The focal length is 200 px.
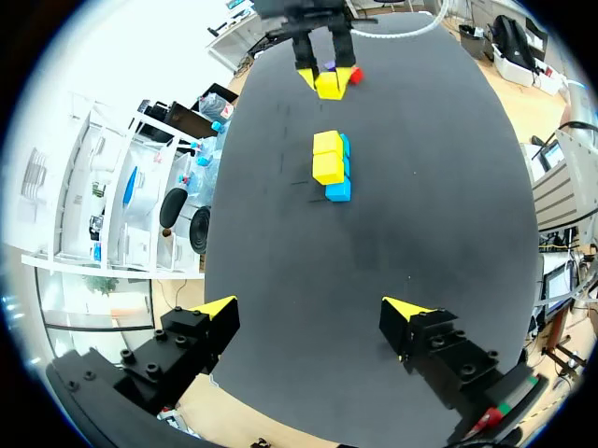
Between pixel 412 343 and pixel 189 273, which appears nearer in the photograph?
pixel 412 343

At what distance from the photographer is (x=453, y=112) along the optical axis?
0.743ft

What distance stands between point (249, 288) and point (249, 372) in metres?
0.206

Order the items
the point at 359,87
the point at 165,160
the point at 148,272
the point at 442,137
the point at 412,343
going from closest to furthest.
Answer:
the point at 412,343
the point at 442,137
the point at 359,87
the point at 148,272
the point at 165,160

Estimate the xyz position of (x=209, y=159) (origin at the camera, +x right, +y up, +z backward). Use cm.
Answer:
(-64.7, 45.4, -112.1)

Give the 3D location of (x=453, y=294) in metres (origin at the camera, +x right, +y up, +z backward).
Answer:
(0.200, -0.091, -0.205)

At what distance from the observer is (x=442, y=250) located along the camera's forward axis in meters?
0.223

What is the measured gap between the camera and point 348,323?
0.268 m

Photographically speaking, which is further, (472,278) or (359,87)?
(359,87)

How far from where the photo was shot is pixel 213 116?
5.350 feet

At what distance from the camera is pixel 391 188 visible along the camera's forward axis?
0.270 m

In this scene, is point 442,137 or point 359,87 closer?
point 442,137

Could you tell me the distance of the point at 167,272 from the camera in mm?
1206

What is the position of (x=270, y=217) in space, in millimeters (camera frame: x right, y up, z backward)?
(-71, 19, -364)

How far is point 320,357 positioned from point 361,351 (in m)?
0.072

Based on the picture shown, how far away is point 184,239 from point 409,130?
1561mm

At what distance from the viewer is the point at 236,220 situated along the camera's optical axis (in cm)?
40.7

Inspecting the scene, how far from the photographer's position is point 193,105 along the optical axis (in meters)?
1.533

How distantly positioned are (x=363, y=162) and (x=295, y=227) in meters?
0.156

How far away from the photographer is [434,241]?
231 mm

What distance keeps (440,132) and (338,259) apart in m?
0.271

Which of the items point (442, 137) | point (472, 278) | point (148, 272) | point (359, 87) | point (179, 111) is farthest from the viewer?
point (179, 111)

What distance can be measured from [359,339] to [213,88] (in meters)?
2.290
